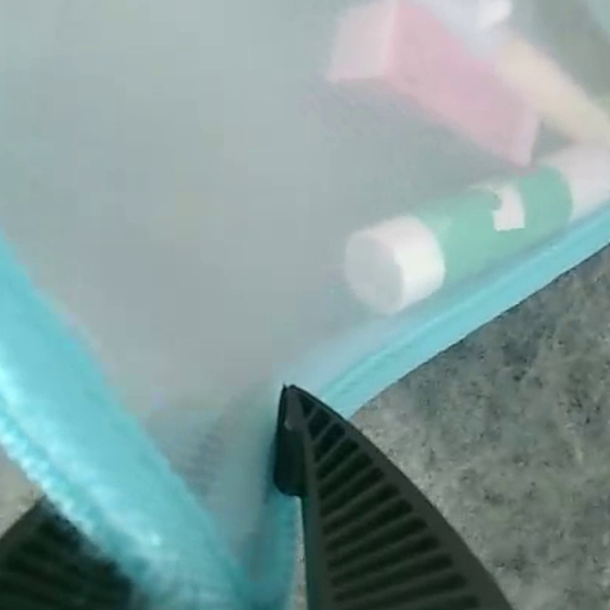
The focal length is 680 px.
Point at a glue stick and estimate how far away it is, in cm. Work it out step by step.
Pixel: (478, 222)
Edges: (466, 191), (497, 260)
Apparent size = √((497 − 466)² + (260 − 191)²) = 76 px
Real size ≈ 2.0 cm
Depth = focal length × real size / apparent size = 680 × 2.0 / 76 = 17.9 cm
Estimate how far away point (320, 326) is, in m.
0.17
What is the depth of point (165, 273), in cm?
16.3
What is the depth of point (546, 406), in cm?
20.9
